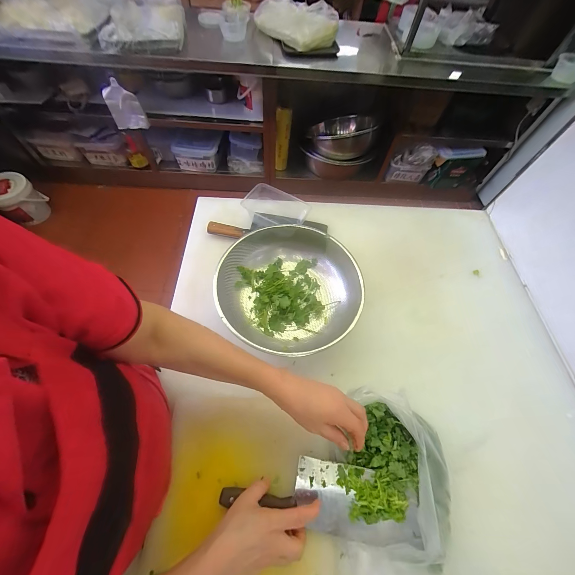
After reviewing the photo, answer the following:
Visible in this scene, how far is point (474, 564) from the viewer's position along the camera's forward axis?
393 millimetres

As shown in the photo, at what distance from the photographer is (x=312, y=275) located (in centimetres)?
63.1

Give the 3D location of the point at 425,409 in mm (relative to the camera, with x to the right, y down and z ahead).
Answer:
(277, 246, 497)

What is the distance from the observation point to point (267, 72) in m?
1.208

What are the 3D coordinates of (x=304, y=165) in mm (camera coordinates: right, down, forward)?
(120, -871, 1756)

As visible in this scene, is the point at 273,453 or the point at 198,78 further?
the point at 198,78

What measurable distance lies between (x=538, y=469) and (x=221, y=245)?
2.638 ft

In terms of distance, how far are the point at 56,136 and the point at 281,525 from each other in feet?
6.687

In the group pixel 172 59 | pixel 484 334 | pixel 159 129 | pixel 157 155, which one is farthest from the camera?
pixel 157 155

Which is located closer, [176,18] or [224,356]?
[224,356]

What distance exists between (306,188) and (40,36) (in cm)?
150.0

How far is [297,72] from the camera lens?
123.6cm

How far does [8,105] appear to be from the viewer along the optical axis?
4.088ft

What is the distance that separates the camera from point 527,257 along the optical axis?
65.4 cm

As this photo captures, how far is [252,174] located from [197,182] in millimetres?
397

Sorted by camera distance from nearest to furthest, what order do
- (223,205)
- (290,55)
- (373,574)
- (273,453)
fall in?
(373,574) < (273,453) < (223,205) < (290,55)

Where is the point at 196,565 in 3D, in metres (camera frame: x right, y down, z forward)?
(-0.107, 0.326, 0.290)

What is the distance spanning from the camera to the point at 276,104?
1.476 meters

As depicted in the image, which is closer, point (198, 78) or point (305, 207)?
point (305, 207)

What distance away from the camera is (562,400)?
1.650 feet

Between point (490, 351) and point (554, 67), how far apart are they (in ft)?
5.739

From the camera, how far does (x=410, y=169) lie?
1.751 m

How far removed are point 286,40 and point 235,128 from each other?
50.3 cm
